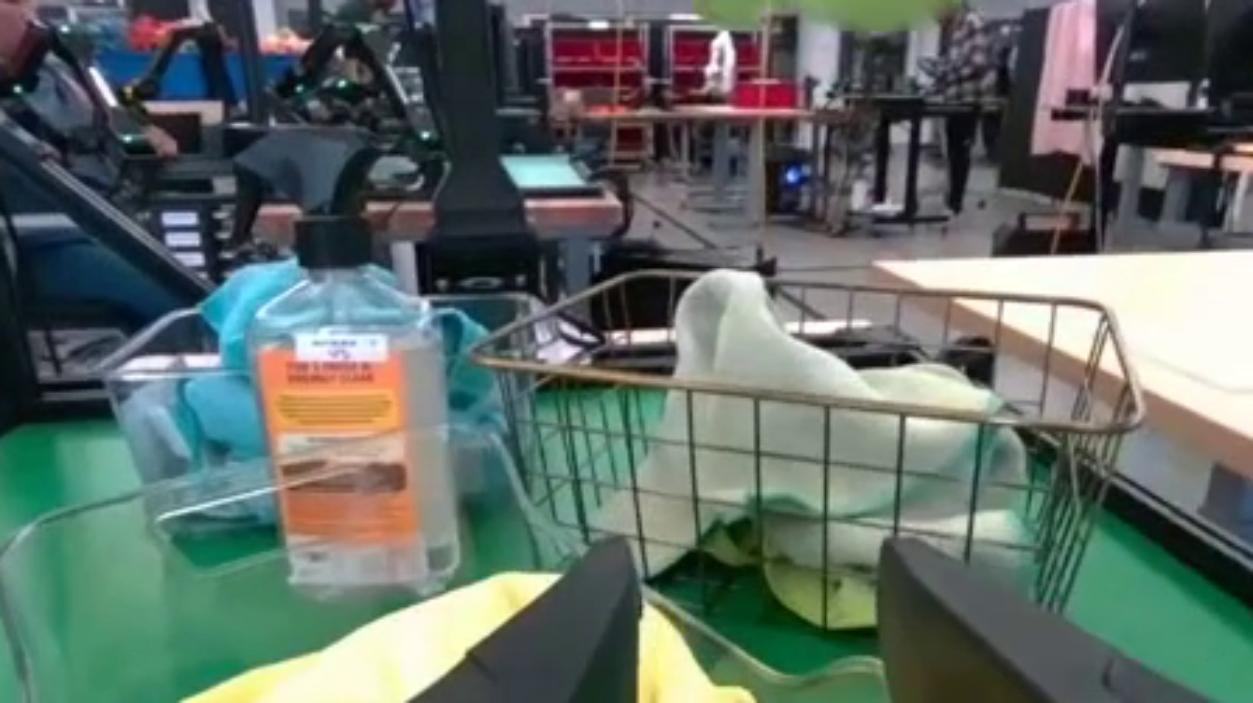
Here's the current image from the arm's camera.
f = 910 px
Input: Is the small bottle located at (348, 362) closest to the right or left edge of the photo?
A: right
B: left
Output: B
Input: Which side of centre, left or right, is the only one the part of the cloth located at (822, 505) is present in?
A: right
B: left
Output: A
